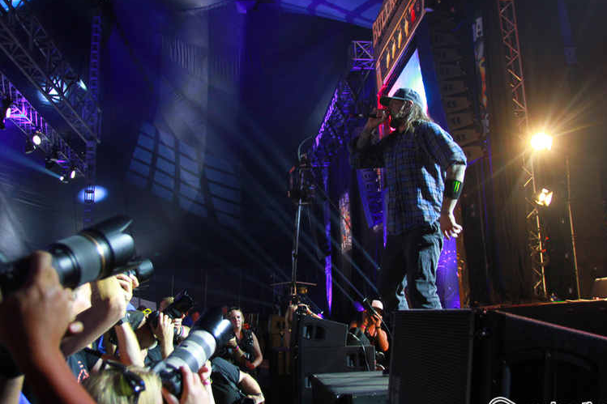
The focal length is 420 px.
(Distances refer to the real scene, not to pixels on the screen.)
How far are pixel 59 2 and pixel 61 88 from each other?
76.6 inches

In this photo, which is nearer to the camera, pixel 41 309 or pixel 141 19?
pixel 41 309

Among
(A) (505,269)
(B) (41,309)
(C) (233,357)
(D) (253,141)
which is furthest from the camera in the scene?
(D) (253,141)

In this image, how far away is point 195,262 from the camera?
14.3 m

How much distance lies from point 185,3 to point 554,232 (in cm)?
722

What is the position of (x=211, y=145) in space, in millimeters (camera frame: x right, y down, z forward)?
(-2445, -1514, 11074)

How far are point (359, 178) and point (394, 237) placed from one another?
17.8 feet

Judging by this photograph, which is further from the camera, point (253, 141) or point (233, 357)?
point (253, 141)

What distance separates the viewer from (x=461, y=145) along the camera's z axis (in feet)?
14.5

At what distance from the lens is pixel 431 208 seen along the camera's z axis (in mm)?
2145

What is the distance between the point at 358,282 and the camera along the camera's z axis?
9.41 m

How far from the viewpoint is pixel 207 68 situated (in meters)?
9.39

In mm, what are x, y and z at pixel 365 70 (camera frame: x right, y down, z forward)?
(1219, -2585, 8197)

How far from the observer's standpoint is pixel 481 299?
426cm

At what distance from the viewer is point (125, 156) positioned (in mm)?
11130

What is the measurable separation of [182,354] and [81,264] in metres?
0.48

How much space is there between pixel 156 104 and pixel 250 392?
353 inches

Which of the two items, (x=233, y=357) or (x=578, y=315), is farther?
(x=233, y=357)

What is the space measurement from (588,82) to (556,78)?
1413 mm

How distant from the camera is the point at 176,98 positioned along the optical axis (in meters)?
10.2

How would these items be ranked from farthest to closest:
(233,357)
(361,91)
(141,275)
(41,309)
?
(361,91) > (233,357) > (141,275) > (41,309)

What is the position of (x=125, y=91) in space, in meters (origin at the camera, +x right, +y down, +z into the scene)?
(-4.51, -2.81, 10.44)

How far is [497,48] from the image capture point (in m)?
4.24
